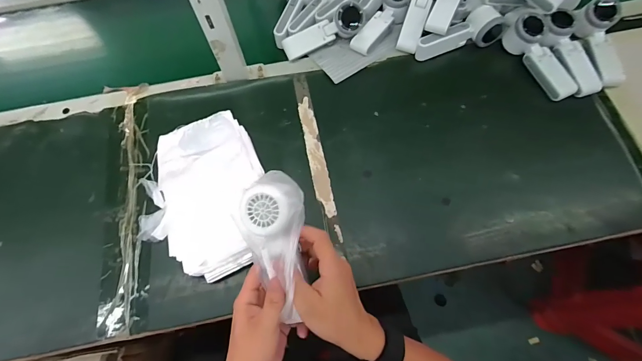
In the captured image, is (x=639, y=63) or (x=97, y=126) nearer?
(x=97, y=126)

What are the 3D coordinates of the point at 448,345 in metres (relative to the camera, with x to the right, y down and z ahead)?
(0.449, 0.580, 1.133)

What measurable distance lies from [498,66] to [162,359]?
2.858 feet

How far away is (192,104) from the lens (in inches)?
23.05

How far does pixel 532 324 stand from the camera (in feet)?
3.481

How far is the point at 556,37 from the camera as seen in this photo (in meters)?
0.596

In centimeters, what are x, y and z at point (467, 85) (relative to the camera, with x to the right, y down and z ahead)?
(28.1, -18.1, 61.6)

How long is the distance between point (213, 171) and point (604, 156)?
65.0cm

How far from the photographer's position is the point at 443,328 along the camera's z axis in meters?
1.134

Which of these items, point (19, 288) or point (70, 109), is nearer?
point (19, 288)

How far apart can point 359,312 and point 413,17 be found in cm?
53.6

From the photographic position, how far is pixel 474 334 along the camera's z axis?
3.674 ft

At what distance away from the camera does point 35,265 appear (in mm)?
498

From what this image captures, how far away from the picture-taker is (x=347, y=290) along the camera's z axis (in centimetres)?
35.4

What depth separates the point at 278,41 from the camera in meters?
0.626

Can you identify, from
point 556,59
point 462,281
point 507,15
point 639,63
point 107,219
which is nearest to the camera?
point 107,219

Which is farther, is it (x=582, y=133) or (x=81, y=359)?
(x=81, y=359)

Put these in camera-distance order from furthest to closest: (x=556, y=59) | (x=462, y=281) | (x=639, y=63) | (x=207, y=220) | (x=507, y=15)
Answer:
(x=462, y=281) → (x=639, y=63) → (x=507, y=15) → (x=556, y=59) → (x=207, y=220)

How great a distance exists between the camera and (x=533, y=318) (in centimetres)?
105.7

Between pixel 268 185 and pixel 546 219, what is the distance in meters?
0.425

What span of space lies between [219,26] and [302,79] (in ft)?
0.559

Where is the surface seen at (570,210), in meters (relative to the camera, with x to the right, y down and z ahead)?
(0.383, 0.046, 0.495)

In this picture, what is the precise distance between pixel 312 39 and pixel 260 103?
0.168 meters
